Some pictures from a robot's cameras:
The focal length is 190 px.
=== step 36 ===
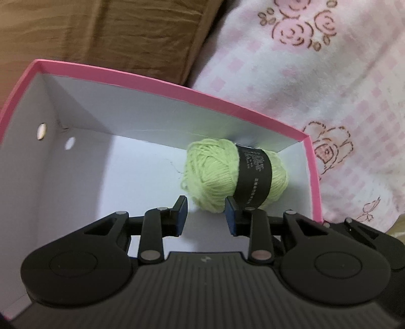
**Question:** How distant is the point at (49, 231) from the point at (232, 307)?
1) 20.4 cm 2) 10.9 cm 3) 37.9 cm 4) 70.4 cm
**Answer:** 1

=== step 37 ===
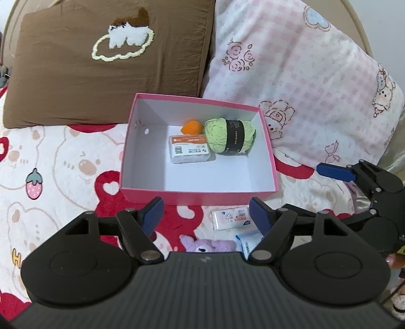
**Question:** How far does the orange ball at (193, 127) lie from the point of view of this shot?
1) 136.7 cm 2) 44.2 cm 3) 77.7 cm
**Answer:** 2

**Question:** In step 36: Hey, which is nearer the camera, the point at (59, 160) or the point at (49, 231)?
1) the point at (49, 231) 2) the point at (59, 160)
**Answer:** 1

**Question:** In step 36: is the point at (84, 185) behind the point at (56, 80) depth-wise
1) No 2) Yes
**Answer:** 2

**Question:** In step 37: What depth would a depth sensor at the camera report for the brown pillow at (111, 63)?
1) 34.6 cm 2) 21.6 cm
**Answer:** 1

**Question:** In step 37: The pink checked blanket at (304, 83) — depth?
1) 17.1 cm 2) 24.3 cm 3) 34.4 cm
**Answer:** 3

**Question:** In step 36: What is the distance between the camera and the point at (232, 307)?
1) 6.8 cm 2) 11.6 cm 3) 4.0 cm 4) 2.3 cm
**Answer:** 3

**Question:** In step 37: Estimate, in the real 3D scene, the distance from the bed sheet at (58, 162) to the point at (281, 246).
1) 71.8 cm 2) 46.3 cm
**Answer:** 2

